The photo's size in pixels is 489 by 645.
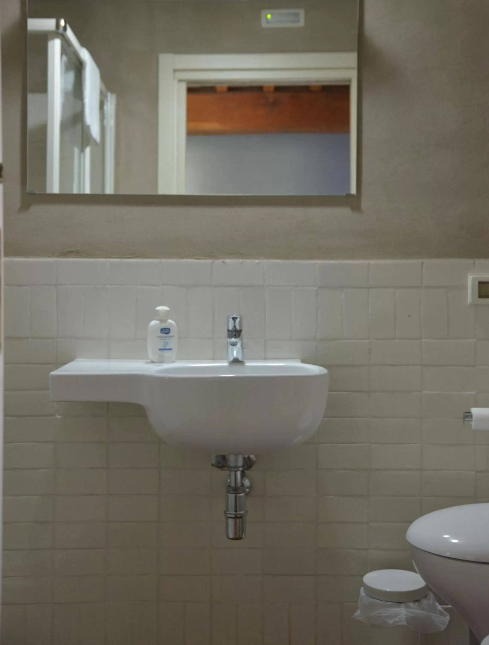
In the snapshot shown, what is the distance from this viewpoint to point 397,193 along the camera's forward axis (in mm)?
1723

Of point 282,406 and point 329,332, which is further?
point 329,332

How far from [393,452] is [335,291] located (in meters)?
0.46

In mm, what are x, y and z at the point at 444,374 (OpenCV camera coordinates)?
(538, 139, 1710)

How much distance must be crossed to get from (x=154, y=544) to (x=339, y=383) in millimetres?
658

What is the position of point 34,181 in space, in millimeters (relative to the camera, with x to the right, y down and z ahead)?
(-567, -382, 1718)

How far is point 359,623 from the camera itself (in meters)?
1.70

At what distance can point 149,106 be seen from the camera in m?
1.71

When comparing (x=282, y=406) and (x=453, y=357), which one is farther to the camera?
(x=453, y=357)

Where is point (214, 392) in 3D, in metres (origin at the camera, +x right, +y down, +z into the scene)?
(-0.06, 0.15, 1.35)

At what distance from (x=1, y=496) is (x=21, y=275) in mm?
841

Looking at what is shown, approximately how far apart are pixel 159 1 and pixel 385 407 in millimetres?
1254

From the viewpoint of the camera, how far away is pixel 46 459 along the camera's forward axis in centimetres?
170

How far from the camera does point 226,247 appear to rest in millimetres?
1727

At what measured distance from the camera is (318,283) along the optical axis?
67.4 inches

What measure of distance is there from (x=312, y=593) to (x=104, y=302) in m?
0.96

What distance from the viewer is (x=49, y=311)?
1.71 metres

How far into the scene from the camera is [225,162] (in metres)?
1.71

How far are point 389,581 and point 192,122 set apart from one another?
50.6 inches

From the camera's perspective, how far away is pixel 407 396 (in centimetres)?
171
